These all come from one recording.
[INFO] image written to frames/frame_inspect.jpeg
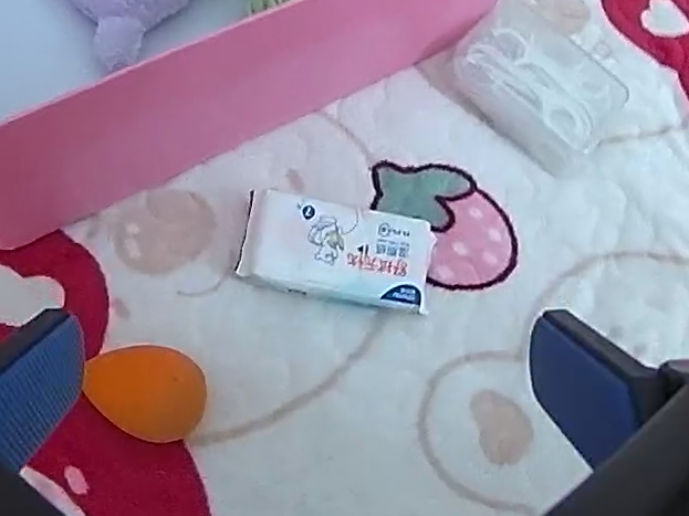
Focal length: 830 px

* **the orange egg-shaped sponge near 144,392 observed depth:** 13 in
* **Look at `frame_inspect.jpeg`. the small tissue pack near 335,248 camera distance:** 15 in
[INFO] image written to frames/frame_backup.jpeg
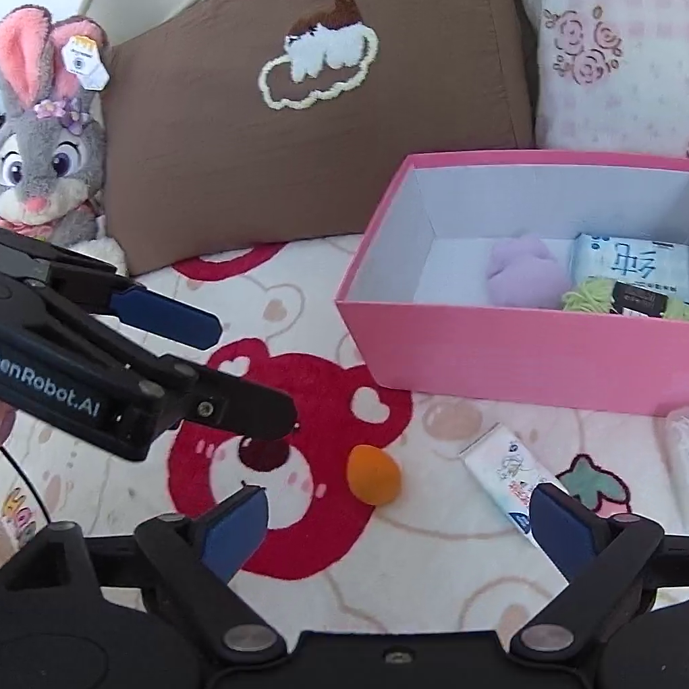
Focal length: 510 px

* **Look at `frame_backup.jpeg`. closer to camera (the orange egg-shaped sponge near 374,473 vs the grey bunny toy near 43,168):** the orange egg-shaped sponge
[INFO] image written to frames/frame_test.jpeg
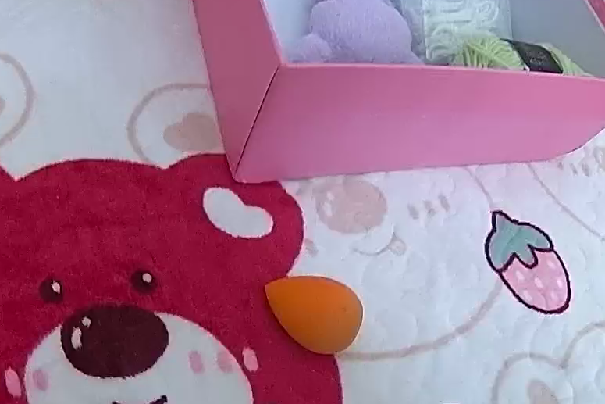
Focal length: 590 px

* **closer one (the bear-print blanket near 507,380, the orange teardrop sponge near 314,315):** the orange teardrop sponge
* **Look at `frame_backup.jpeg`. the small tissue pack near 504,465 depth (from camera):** 14 in
